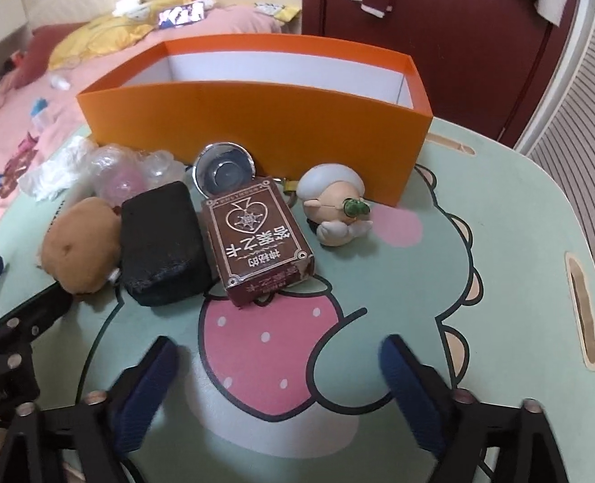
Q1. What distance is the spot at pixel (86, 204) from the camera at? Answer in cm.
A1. 12.3

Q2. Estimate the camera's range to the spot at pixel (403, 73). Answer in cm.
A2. 20.0

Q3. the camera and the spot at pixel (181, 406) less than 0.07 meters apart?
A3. Nope.

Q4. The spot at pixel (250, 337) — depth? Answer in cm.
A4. 11.8

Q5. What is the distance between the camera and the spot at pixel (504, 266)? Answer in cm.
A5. 15.0

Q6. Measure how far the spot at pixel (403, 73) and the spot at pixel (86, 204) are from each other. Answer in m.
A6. 0.258

